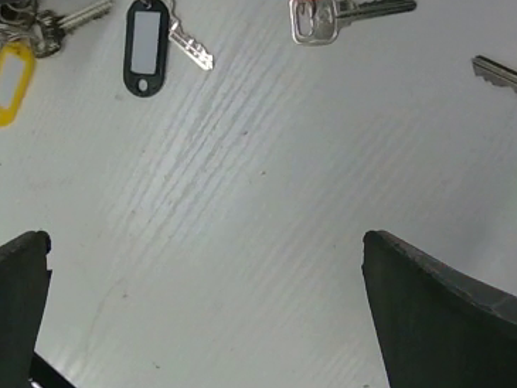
**From the viewpoint of someone standing in front of the camera but facing toward the lens, on which side, left or right, does the yellow tag at pixel (12, 74) sit relative to the silver key at pixel (317, 20)? Answer in JSON.**
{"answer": "right"}

**If a crop box centered on the yellow tag at pixel (12, 74) were slid until it was centered on the silver key at pixel (317, 20), would it slide left or right? Answer in JSON.**
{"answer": "right"}

